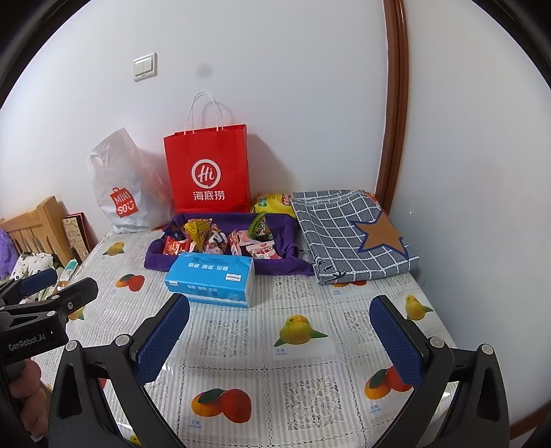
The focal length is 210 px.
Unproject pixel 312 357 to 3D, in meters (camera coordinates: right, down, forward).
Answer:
(0.051, 0.185, 0.280)

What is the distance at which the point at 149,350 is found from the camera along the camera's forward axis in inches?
2.49

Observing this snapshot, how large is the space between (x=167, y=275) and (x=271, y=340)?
21.6 cm

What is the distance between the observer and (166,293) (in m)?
0.379

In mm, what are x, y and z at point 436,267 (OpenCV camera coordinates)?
(425, 89, 456)

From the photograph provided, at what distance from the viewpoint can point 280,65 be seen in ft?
1.558

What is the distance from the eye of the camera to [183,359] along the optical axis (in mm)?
262

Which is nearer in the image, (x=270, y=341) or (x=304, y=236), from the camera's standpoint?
(x=270, y=341)

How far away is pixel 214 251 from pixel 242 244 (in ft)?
0.234

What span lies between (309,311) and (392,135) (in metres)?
0.600

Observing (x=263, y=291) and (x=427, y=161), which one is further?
(x=427, y=161)

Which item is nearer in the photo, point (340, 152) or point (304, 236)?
point (304, 236)

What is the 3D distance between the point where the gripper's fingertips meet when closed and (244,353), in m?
0.217

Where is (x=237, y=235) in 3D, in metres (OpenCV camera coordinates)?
(-0.105, 0.004, 0.526)

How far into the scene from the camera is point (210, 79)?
47.9 centimetres

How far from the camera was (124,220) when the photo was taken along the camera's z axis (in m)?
0.534

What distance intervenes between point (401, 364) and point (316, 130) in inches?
25.84

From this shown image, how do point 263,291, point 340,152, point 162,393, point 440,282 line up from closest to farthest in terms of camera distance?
point 162,393 → point 263,291 → point 440,282 → point 340,152

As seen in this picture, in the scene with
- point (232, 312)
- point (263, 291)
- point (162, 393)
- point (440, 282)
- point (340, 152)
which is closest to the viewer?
point (162, 393)

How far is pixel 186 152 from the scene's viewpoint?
1.635ft

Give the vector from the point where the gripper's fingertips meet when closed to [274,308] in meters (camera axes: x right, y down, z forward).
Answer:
(-0.009, 0.097, 0.235)

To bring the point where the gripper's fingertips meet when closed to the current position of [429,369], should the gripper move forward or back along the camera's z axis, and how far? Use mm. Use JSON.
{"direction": "back", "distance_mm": 82}

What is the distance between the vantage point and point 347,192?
2.061 feet

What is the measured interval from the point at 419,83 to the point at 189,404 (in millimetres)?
884

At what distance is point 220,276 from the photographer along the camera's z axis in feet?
1.146

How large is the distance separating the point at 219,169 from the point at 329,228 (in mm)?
330

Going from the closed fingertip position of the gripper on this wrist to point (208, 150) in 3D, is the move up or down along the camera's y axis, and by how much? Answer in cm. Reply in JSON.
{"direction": "up", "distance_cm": 25.5}
